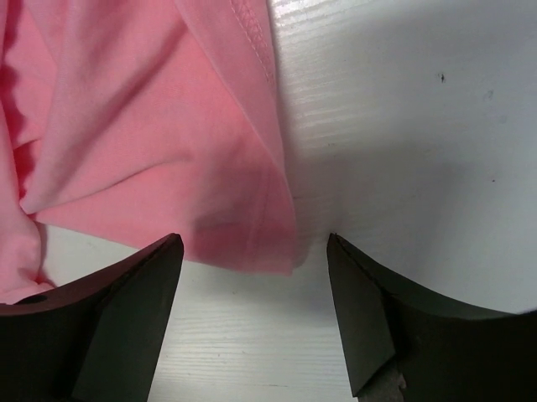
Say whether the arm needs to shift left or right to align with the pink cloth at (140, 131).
left
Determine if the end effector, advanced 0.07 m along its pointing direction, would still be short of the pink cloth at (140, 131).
no
